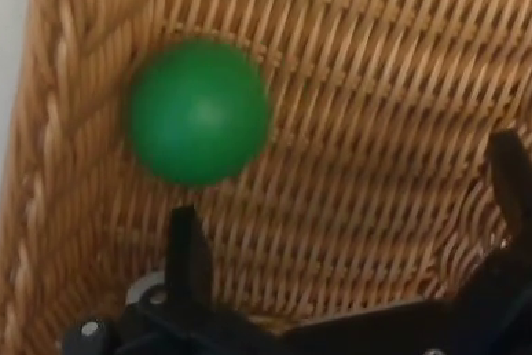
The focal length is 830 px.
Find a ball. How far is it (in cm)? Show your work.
Pixel: (198, 109)
Edges: (128, 139), (267, 85)
Size in pixels = sqrt((267 - 128)**2 + (139 - 85)**2) = 149 px
Real size ~ 4.8 cm
Depth = focal length * real size / size in pixels = 830 * 4.8 / 149 = 26.7 cm
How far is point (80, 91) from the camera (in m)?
0.232
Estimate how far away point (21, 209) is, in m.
0.245
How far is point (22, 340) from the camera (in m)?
0.279
